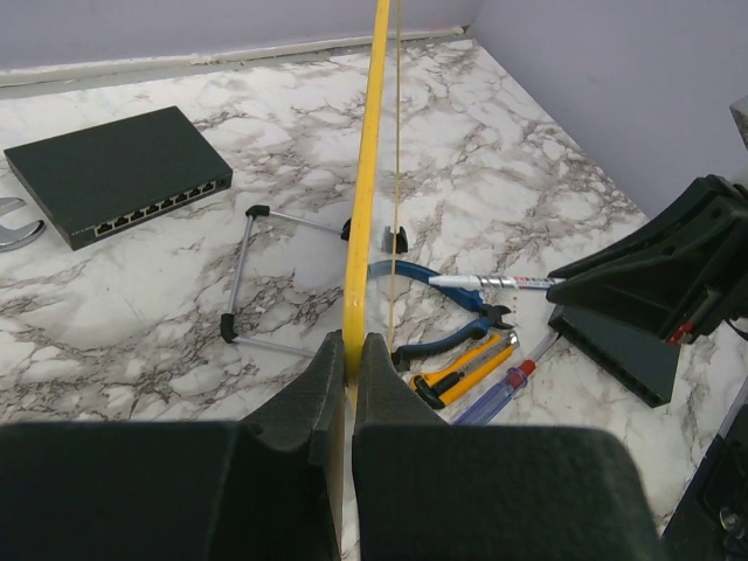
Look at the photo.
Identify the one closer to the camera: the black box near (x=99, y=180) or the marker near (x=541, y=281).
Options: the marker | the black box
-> the marker
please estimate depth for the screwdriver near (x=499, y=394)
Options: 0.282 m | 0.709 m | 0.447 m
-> 0.447 m
